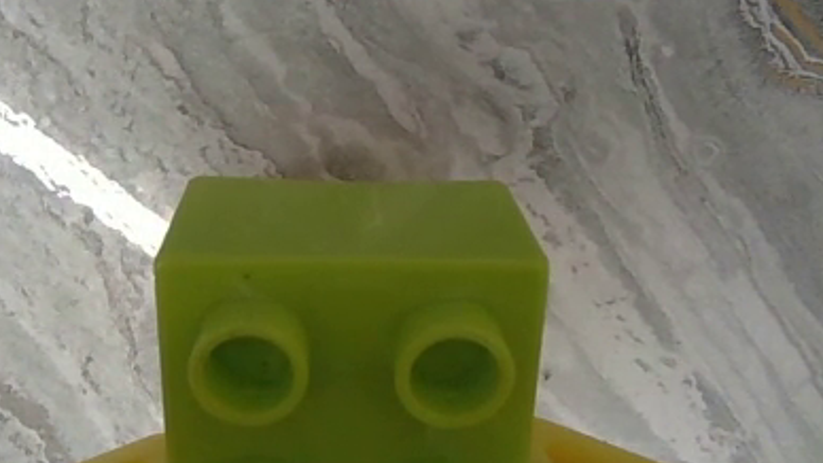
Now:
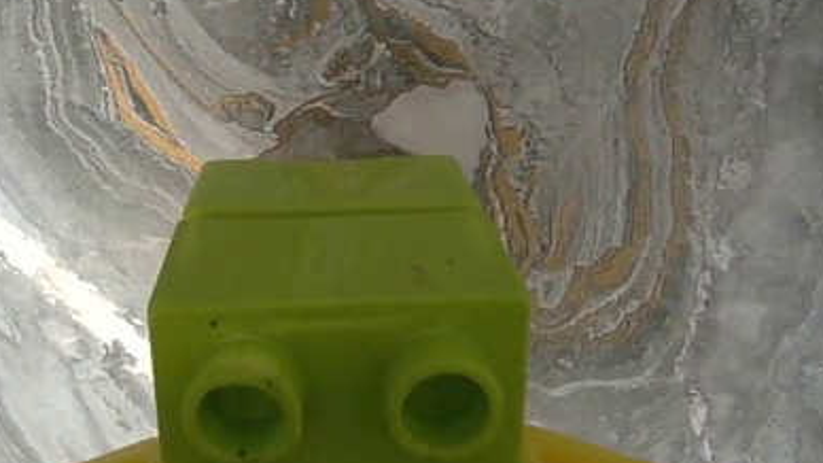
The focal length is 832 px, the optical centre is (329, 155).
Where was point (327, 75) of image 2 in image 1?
out of view
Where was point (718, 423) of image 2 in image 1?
out of view
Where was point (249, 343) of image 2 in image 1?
moved
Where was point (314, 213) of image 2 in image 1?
moved
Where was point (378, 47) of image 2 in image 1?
out of view
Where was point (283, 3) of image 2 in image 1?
out of view
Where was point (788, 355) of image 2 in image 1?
out of view
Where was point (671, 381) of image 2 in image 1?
out of view
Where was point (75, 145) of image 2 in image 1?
out of view
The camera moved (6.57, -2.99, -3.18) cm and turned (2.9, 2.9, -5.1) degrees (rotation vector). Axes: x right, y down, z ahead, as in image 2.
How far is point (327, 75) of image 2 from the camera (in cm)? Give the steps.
Match in image 1: out of view, so can't triangulate
Depth ≈ 14.1 cm
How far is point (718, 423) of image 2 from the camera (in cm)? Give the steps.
Match in image 1: out of view, so can't triangulate
Depth ≈ 16.1 cm
